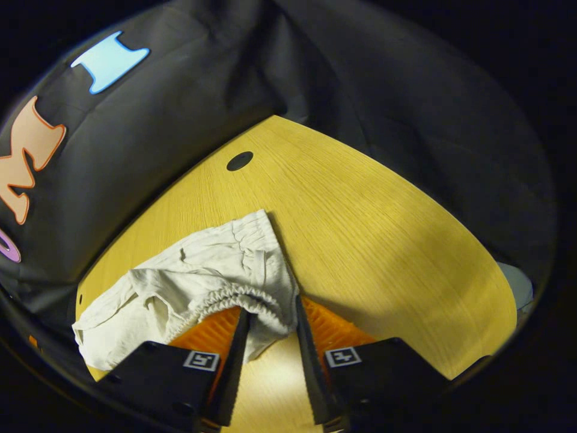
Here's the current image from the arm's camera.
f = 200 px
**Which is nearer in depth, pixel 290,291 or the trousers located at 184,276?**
pixel 290,291

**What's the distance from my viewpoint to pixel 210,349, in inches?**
2.6 inches

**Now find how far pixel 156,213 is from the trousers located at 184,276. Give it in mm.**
250 millimeters

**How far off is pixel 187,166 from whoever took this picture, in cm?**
37.8 centimeters

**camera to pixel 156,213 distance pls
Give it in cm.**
33.9 centimeters

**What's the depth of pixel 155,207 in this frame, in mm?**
355 millimeters

